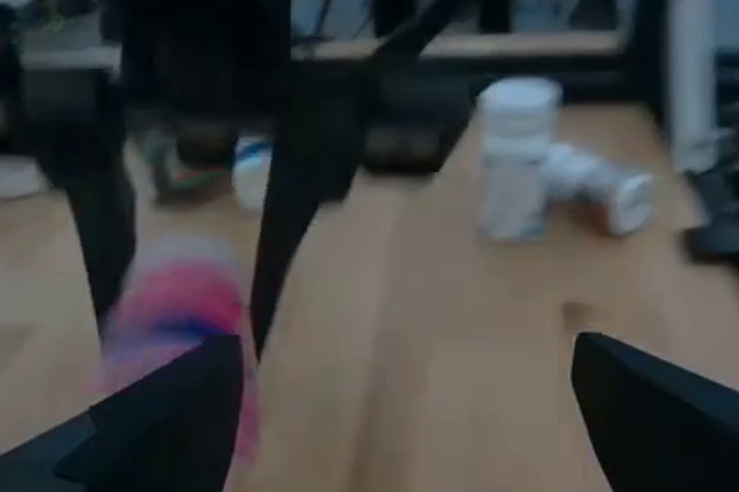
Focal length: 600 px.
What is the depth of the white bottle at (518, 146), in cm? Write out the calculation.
True span ≈ 9.2 cm
Endpoints: (518, 78), (518, 241)
Span in pixels = 241 − 78 = 163 px
Depth = focal length × true span / span in pixels = 600 × 9.2 / 163 = 33.9 cm
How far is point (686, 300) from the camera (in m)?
0.307
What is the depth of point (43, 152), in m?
0.184
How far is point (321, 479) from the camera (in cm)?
24.3
